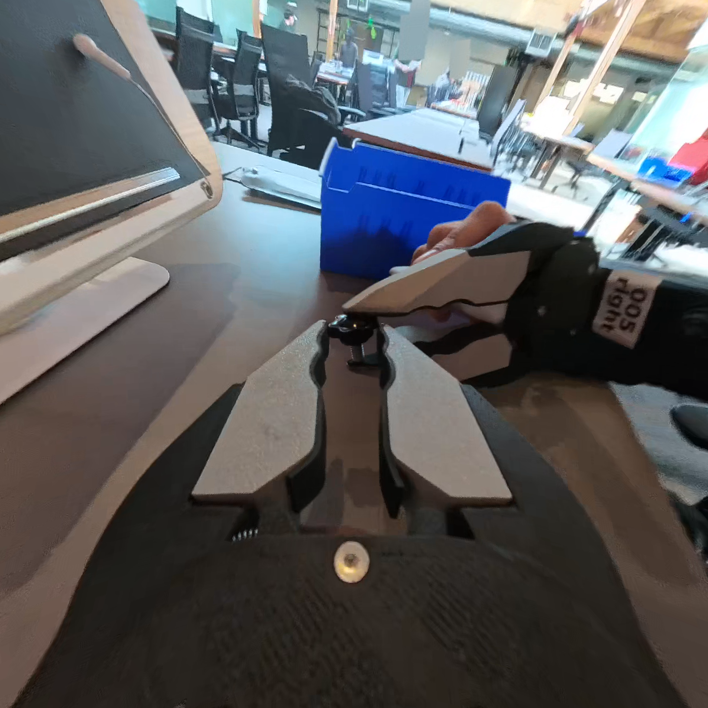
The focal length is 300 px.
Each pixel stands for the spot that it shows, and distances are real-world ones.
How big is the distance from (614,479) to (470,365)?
0.156 m

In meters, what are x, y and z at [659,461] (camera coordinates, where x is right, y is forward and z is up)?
(1.224, 1.198, -0.430)

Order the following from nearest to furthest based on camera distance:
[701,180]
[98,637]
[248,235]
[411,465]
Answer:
1. [98,637]
2. [411,465]
3. [248,235]
4. [701,180]

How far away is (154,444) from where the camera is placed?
175mm

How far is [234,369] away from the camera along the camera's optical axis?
0.742ft

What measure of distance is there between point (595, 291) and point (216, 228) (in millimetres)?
402

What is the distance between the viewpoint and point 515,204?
406.1cm

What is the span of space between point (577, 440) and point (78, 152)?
381 millimetres

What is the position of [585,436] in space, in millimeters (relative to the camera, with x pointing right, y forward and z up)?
(188, 242, -67)

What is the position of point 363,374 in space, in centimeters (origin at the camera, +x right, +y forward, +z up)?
(0.8, 24.7, -1.7)

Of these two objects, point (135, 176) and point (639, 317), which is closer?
point (639, 317)

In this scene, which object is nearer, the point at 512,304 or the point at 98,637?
the point at 98,637

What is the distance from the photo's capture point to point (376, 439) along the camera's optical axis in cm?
20.6

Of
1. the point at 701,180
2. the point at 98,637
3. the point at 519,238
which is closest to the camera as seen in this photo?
the point at 98,637

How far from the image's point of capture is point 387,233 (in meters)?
0.318

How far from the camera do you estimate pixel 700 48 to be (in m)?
4.147

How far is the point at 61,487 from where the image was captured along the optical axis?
0.497 feet

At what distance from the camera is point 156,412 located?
0.190 metres

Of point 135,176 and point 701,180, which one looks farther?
point 701,180

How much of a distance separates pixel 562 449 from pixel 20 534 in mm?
324

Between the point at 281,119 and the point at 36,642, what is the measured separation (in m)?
2.193

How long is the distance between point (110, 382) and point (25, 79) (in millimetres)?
162

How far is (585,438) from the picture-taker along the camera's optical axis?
24.1cm
